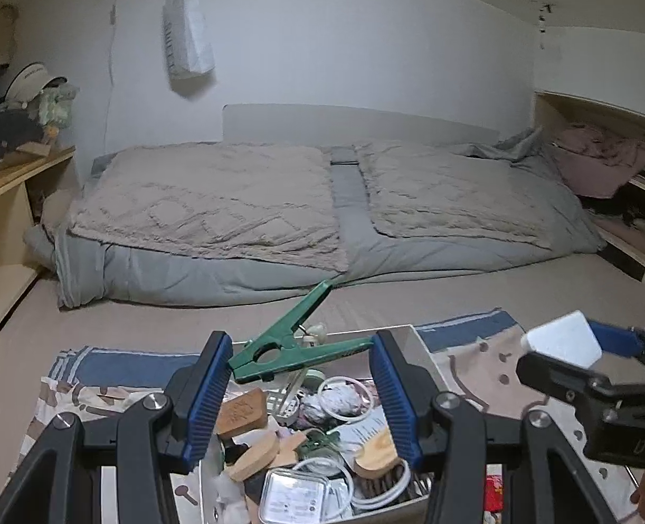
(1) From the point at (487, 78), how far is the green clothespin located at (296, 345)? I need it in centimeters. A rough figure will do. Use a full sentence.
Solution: Going straight from the point at (487, 78) to the green clothespin located at (296, 345) covers 146 centimetres.
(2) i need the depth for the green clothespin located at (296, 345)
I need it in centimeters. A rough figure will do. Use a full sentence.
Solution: Seen from the camera, the green clothespin located at (296, 345) lies at a depth of 11 centimetres.
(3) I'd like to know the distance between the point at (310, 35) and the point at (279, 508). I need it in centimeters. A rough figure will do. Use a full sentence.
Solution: The estimated distance from the point at (279, 508) to the point at (310, 35) is 120 centimetres.
